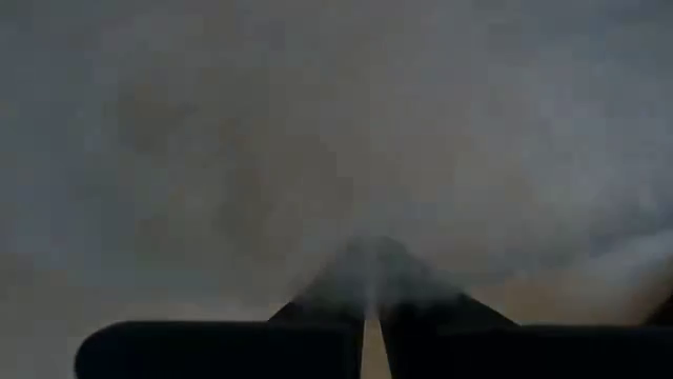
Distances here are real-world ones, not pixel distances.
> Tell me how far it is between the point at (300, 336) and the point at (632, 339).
roughly 33 mm
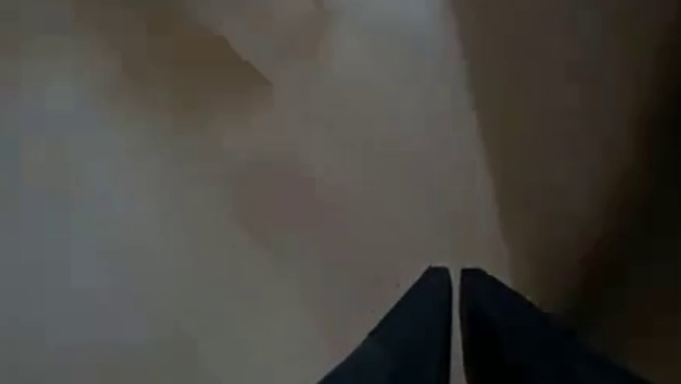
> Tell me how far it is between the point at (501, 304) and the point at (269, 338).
roughly 89 mm
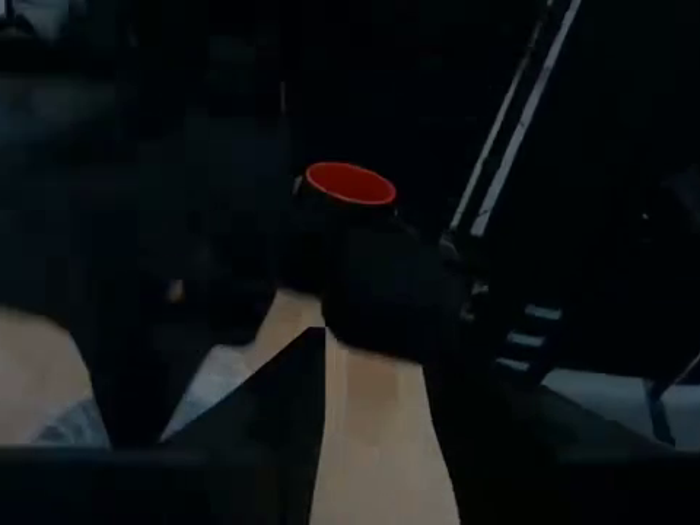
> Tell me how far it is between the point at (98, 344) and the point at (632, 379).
roughly 1861 mm
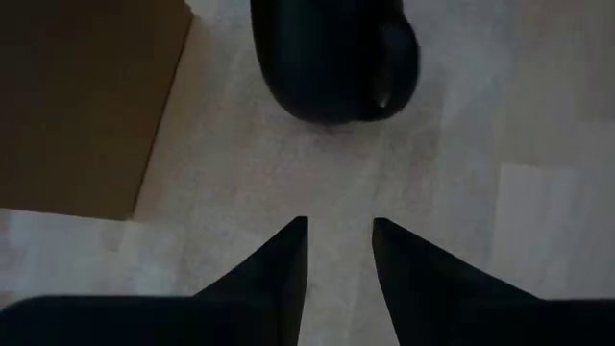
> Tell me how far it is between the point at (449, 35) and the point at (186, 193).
roughly 286 mm
